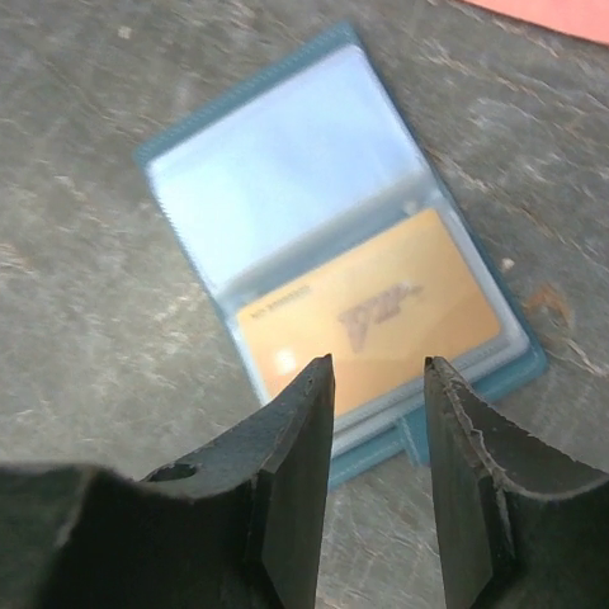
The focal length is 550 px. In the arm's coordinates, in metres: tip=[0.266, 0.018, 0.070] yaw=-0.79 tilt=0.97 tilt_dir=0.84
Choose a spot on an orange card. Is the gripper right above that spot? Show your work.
Orange card: pixel (388, 307)
Where the gripper would land: (390, 364)
Error right in the image ≈ -0.001 m
Error up in the image ≈ 0.021 m
Image right, in the arm's axes = (cos(yaw), sin(yaw)) = (cos(-0.79), sin(-0.79)) = (0.704, -0.710)
Image up, in the arm's axes = (-sin(yaw), cos(yaw)) = (0.710, 0.704)
Move = error right × image right + error up × image up = -0.001 × (0.704, -0.710) + 0.021 × (0.710, 0.704) = (0.014, 0.015) m
New position = tip + move = (0.266, 0.018) + (0.014, 0.015) = (0.280, 0.033) m
Distance to move = √(0.014² + 0.015²) = 0.021 m
Lined up (within 0.02 m)? 0.021 ≥ 0.02, so no
